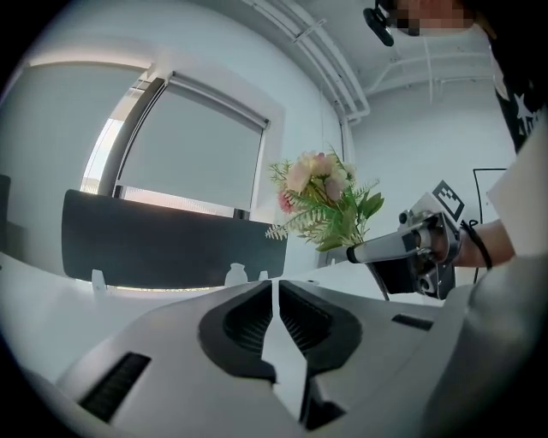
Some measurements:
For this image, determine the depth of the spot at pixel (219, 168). 64.1 cm
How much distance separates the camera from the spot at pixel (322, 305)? 6.3 cm
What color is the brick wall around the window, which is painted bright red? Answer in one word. White
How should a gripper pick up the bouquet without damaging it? Grip it gently by the stems, low down, and avoid squeezing the petals or leaves.
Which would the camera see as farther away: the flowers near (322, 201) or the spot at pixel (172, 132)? The spot at pixel (172, 132)
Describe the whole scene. A wrist or hand-held camera looks past a gripper's dark jaws in a white room with pipes along the ceiling. A bunch of pale and pink flowers with green leaves stands ahead, next to a window with its shade down and a dark panel below it. On the right, a person's arm is beside a metallic device with a black-and-white square marker.
